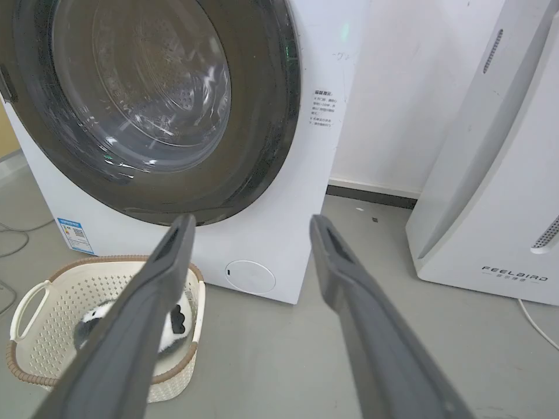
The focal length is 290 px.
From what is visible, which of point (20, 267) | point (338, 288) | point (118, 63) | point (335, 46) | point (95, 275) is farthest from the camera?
point (20, 267)

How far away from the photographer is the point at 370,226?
3.135 ft

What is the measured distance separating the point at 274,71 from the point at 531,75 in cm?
44.0

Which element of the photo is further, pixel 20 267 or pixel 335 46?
pixel 20 267

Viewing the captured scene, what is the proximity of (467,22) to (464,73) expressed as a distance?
119 mm

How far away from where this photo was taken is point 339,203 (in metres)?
1.039

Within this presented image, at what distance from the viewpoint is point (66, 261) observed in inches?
27.86

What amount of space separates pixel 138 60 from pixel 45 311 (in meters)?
0.468

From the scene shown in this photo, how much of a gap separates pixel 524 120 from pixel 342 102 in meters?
0.339

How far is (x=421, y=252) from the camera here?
0.780 m

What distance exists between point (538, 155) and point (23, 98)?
2.885 feet

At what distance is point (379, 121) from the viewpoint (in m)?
0.886

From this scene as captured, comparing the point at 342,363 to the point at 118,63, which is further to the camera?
the point at 342,363

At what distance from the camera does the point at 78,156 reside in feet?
1.559

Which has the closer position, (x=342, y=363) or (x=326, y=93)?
(x=326, y=93)

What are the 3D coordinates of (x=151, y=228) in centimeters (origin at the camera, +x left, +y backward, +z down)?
(27.4, -58.6, 4.0)

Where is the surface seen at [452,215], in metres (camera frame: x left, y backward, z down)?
(-0.387, -0.685, 0.012)

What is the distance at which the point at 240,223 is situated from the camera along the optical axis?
53.4 centimetres

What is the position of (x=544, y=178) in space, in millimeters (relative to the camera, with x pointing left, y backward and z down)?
(-470, -544, -55)

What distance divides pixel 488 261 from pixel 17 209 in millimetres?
1363

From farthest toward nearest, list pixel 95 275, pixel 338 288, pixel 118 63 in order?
pixel 95 275 → pixel 118 63 → pixel 338 288

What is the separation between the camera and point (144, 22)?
386 millimetres

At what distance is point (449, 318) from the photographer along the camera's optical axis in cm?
71.0
